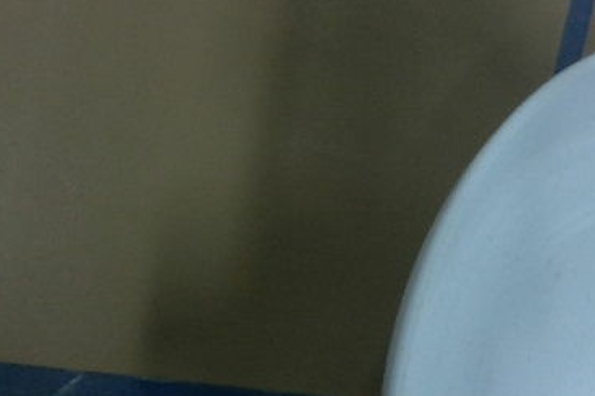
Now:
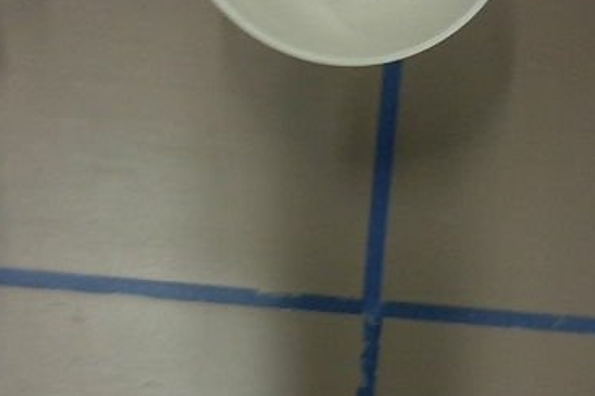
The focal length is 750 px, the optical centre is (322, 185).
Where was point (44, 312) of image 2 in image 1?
out of view
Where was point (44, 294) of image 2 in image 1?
out of view
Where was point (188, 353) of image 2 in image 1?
out of view
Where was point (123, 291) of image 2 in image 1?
out of view
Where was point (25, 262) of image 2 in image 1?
out of view
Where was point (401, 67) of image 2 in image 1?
out of view
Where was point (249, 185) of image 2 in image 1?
out of view
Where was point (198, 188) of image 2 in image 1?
out of view
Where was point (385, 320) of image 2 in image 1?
out of view
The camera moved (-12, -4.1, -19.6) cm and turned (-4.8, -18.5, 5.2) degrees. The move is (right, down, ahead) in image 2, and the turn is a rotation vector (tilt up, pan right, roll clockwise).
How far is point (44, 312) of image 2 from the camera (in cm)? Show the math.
Same point in image 1: out of view, so can't triangulate
Depth ≈ 40.5 cm
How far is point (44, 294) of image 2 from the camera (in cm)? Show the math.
Same point in image 1: out of view, so can't triangulate
Depth ≈ 40.3 cm
